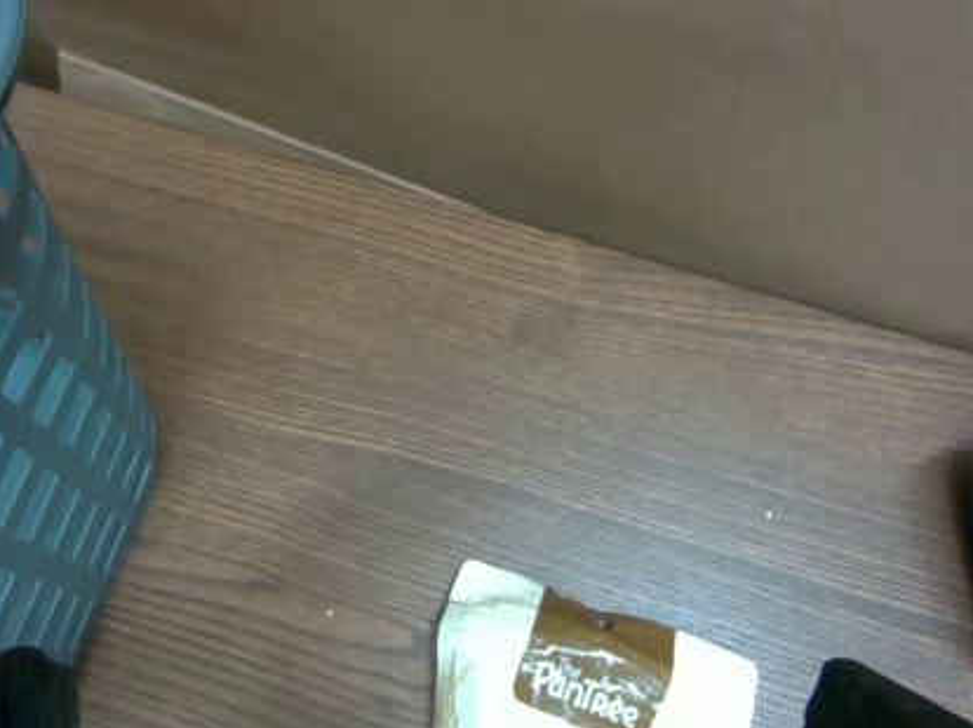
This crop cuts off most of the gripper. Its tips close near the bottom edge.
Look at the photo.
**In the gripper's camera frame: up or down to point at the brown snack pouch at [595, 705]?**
down

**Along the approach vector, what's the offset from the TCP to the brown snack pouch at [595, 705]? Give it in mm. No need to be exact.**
192

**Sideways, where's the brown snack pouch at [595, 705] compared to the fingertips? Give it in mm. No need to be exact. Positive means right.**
77

